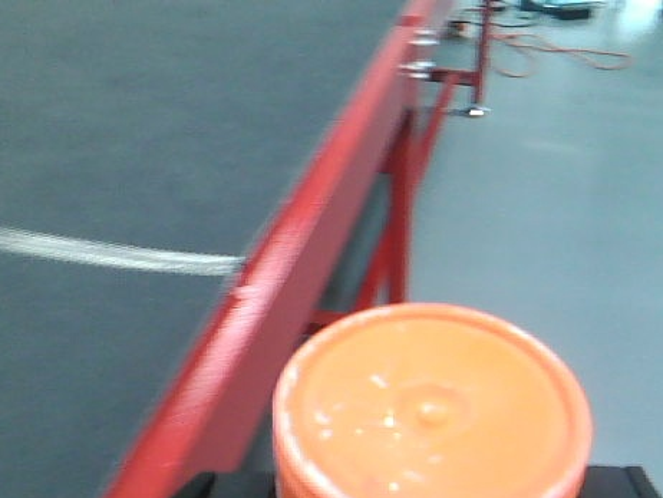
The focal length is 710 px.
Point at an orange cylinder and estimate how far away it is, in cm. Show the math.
Position in the image: (432, 490)
Edge pixels: (277, 495), (577, 495)
Apparent span = 577 - 277 = 300 px
Physical span ≈ 4.2 cm
Depth = focal length × physical span / apparent span = 710 × 4.2 / 300 = 9.9 cm
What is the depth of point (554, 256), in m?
1.979
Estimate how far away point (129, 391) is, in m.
0.482
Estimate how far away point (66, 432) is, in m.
0.456
